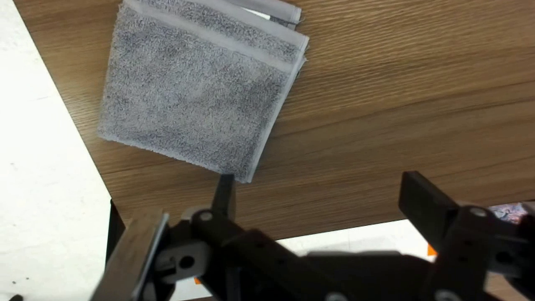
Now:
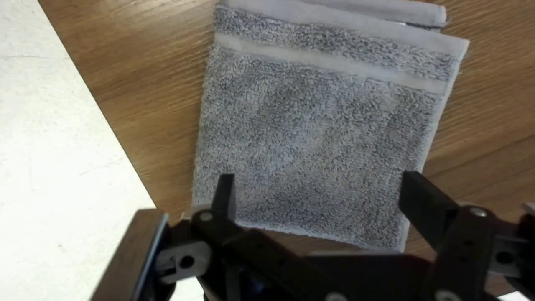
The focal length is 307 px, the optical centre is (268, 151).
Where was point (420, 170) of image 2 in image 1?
[273, 127]
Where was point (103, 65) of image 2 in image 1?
[34, 1]
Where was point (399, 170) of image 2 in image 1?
[255, 124]
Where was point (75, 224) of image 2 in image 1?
[27, 144]
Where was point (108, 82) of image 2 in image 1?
[38, 17]
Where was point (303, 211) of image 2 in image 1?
[182, 142]
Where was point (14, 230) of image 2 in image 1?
out of view
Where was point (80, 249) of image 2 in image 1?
[32, 169]
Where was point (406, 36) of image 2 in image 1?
[263, 26]
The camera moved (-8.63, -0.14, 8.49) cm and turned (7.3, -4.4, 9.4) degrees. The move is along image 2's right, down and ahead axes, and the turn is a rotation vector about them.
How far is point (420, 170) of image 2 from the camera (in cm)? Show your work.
Same point in image 1: (273, 127)
Lens distortion: small
Without the rotation = (273, 127) rotated by (-7.3, 4.4, -9.4) degrees = (296, 164)
Disparity in x = 296 - 420 = -124 px
Pixels from centre = 296 - 268 = 28 px
Depth = (focal length × move right - pixels from centre × move ahead) / disparity = (307 × (-8.63) - 28 × 8.49) / (-124) = (-2649.41 - 237.72) / (-124) = -2887.13 / (-124) = 23.3 cm
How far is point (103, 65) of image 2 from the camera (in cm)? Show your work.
Same point in image 1: (34, 1)
Lens distortion: small
Without the rotation = (34, 1) rotated by (-7.3, 4.4, -9.4) degrees = (62, 87)
Disparity in x = 62 - 103 = -41 px
Pixels from centre = 62 - 268 = -206 px
Depth = (focal length × move right - pixels from centre × move ahead) / disparity = (307 × (-8.63) - (-206) × 8.49) / (-41) = (-2649.41 - (-1748.94)) / (-41) = -900.47 / (-41) = 22.0 cm
